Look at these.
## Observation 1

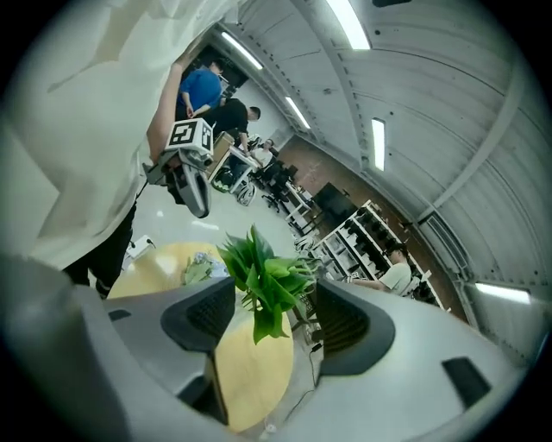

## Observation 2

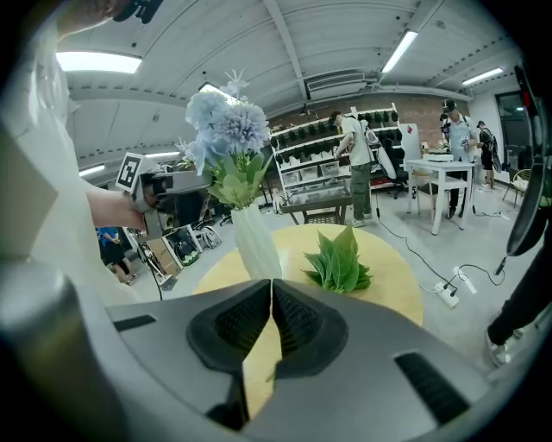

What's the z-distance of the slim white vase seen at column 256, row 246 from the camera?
0.21 m
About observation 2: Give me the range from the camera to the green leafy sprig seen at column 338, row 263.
0.19 m
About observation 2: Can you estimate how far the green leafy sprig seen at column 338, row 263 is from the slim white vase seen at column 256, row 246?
0.14 m
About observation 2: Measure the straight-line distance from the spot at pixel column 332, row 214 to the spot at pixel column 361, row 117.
2.45 m
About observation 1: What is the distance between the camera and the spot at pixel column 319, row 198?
3.70 m
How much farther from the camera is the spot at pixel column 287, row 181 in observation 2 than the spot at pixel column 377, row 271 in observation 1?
1.00 m
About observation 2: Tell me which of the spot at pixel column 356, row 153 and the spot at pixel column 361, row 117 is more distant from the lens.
the spot at pixel column 361, row 117
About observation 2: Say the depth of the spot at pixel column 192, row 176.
0.18 m
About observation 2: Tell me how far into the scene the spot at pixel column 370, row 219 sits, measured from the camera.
1.73 m
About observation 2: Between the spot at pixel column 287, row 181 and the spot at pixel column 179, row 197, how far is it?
3.13 m
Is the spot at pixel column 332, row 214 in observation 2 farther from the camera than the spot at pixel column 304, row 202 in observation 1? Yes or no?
no
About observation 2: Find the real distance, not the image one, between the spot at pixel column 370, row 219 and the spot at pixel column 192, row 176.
2.23 m
